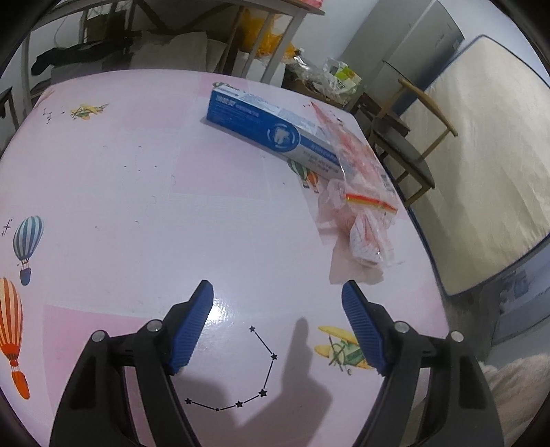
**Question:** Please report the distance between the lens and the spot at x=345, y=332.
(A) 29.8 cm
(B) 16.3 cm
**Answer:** (B) 16.3 cm

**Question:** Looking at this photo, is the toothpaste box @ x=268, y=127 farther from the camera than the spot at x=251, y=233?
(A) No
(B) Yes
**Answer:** (B) Yes

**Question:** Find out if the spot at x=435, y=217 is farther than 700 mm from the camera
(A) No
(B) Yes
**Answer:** (B) Yes

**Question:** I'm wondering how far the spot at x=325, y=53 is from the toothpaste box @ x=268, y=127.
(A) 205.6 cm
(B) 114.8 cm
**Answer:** (A) 205.6 cm

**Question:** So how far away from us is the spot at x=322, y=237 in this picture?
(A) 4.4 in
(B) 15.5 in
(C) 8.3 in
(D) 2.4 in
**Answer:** (C) 8.3 in

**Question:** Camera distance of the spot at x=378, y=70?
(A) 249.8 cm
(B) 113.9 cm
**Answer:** (B) 113.9 cm

